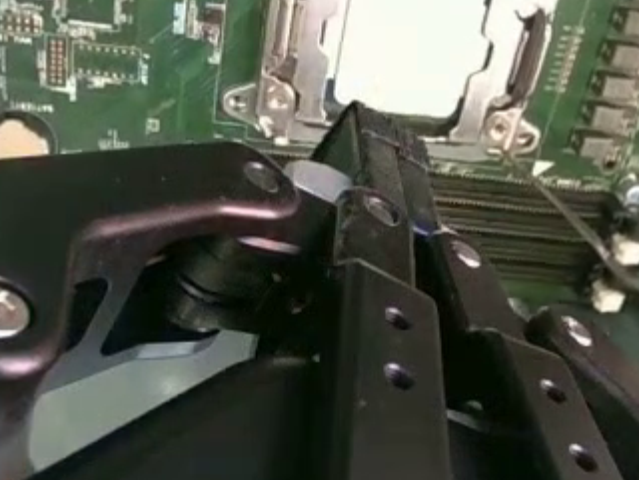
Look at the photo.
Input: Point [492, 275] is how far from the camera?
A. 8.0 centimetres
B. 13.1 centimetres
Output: B
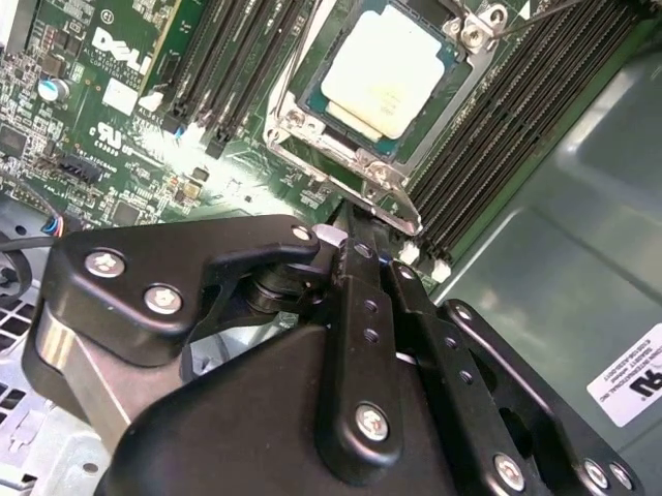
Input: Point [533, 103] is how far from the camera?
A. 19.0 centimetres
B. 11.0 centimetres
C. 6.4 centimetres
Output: A
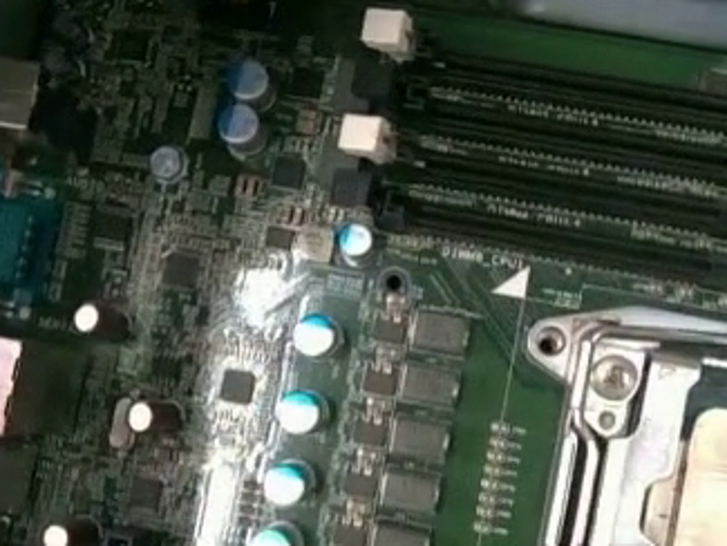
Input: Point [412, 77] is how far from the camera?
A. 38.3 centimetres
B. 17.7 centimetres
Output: B
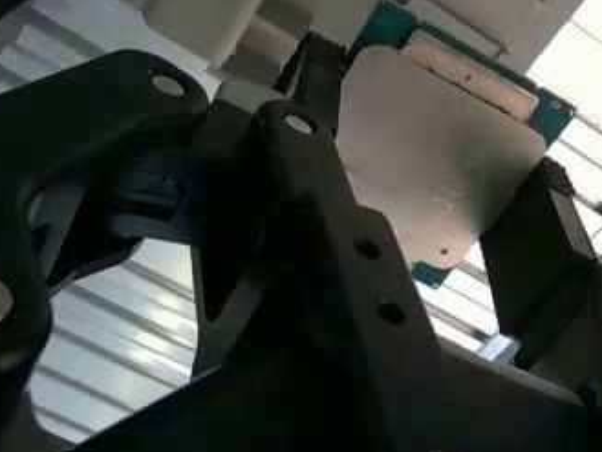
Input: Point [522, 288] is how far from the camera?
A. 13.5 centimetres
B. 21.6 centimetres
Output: A
